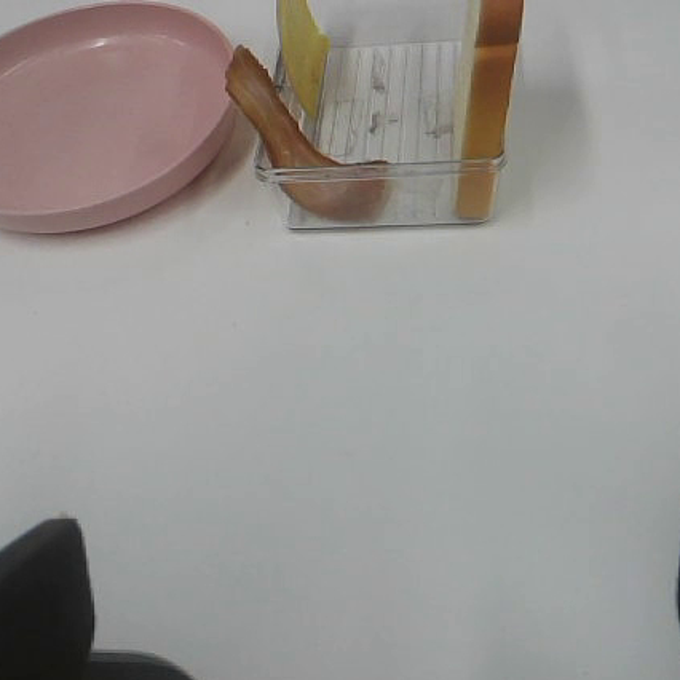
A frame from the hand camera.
Is the closest approach of the TCP's axis to the bread slice @ (490, 27) within 40 mm? (yes/no) -> no
How deep is the bread slice @ (490, 27) relative to the fingertips, in the gripper's pointing direction in mm? -> 279 mm
